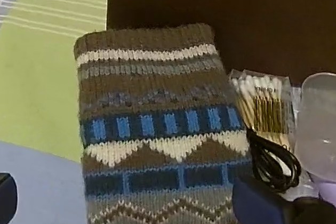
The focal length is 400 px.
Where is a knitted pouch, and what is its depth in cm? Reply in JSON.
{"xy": [161, 145], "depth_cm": 20.0}
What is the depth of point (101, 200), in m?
0.191
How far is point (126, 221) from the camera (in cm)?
18.8
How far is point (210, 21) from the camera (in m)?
0.235
